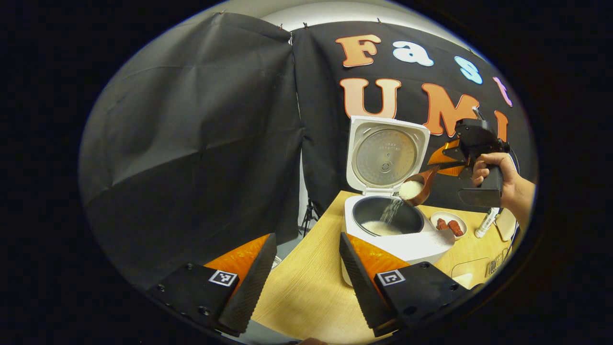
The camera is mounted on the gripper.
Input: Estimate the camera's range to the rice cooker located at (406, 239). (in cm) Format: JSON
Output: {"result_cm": 23.4}
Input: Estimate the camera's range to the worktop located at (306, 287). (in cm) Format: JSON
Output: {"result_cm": 28.3}
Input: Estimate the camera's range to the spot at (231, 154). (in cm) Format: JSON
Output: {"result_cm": 54.0}
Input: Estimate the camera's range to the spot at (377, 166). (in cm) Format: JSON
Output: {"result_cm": 41.3}
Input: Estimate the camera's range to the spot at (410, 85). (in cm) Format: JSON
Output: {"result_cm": 48.7}
